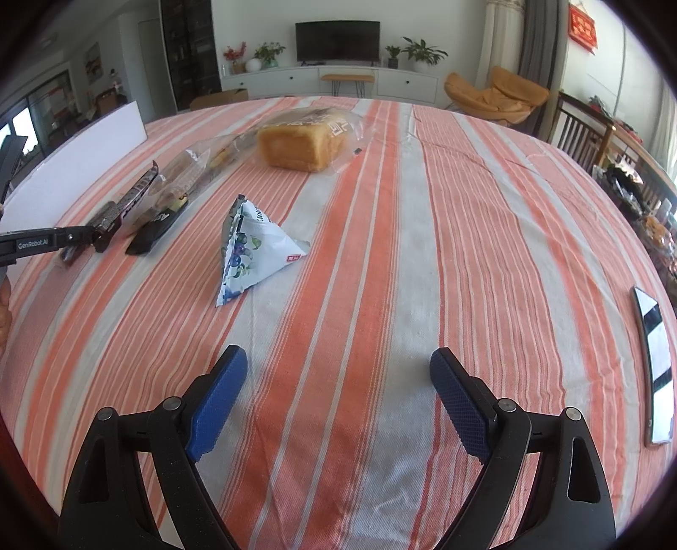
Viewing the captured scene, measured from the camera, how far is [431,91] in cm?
193.5

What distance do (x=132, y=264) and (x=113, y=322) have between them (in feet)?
0.173

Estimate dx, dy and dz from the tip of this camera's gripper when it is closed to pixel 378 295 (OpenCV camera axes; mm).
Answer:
(22, -28, 11)

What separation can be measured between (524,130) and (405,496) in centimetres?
260.0

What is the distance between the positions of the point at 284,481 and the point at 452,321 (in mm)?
112

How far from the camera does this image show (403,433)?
0.308ft

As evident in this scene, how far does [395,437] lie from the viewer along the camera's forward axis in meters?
0.093

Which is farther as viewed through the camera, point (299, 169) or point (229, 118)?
point (229, 118)

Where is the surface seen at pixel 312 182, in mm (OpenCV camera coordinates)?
(-20, -83, 213)

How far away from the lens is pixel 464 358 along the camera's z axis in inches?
4.46

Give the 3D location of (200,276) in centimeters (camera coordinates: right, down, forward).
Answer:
(-8.5, -0.2, 15.0)

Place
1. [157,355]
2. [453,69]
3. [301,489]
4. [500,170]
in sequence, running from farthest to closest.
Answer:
1. [453,69]
2. [500,170]
3. [157,355]
4. [301,489]

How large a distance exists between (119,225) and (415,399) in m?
0.256

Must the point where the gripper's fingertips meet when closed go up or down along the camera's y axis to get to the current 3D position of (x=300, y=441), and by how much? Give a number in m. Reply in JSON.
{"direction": "down", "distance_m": 0.031}

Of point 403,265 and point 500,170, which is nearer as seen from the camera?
point 403,265

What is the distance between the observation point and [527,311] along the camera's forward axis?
0.129m

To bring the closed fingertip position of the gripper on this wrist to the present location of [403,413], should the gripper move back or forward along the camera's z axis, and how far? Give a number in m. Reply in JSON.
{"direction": "back", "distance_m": 0.030}

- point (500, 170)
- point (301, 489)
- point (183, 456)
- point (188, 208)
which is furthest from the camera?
point (500, 170)

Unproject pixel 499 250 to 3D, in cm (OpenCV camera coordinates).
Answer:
(11.8, -2.1, 16.1)

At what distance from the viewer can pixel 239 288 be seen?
0.445ft

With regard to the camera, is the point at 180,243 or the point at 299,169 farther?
the point at 299,169

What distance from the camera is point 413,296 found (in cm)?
13.8

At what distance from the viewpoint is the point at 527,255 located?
158 millimetres

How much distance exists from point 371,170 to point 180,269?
0.595 feet

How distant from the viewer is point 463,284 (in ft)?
0.467

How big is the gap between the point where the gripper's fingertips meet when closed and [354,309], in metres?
0.024

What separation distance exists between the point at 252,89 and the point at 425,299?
3121mm
